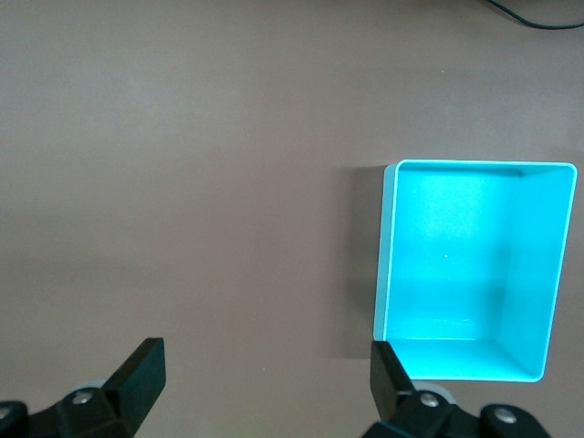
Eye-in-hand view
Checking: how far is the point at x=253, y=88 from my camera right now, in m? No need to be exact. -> 0.55 m
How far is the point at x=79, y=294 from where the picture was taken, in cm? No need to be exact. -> 61 cm
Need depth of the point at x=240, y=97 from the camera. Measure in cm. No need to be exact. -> 55 cm
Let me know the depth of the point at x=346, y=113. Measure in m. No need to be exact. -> 0.55 m
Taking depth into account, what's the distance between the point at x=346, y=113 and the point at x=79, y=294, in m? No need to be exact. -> 0.54 m
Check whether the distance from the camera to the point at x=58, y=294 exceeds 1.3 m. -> no
